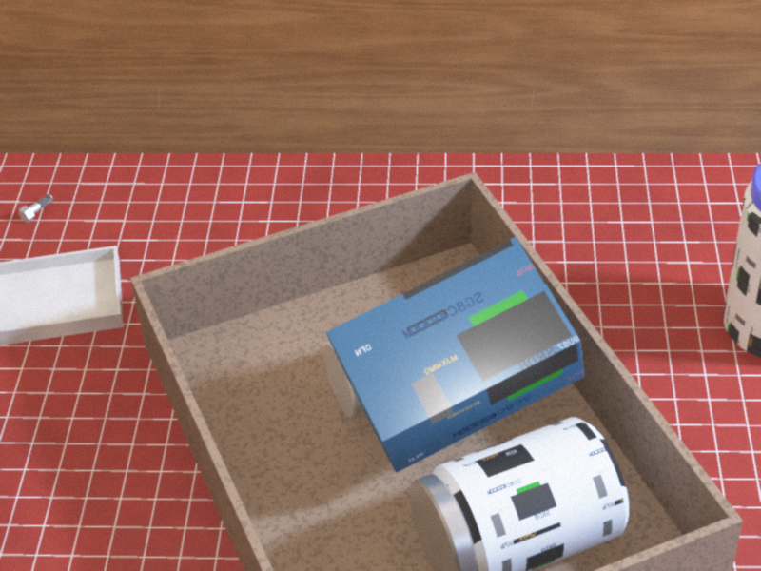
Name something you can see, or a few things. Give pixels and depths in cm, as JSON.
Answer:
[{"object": "jar", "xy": [521, 502], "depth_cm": 96.4}, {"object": "bolt", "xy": [33, 208], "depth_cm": 131.9}]

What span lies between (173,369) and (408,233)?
258mm

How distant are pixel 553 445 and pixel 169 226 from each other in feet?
1.538

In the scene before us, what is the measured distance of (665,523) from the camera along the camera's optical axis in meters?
1.048

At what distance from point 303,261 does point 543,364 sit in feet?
0.911

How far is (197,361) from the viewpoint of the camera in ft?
3.879

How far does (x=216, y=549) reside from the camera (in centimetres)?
105.0

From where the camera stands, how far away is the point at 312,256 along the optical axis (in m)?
1.207

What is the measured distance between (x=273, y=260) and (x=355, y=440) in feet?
0.563

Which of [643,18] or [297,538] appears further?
[643,18]

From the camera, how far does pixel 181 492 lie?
1.089m

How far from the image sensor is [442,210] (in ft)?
4.049

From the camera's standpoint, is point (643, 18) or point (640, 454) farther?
point (643, 18)

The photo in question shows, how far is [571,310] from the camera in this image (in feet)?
3.634

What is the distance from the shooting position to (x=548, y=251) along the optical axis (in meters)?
1.266

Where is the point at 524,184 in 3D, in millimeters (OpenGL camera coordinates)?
(131, 92, -1332)

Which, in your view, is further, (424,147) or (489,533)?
(424,147)

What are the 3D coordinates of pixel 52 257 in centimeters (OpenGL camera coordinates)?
(-28.2, 2.4, -126.2)
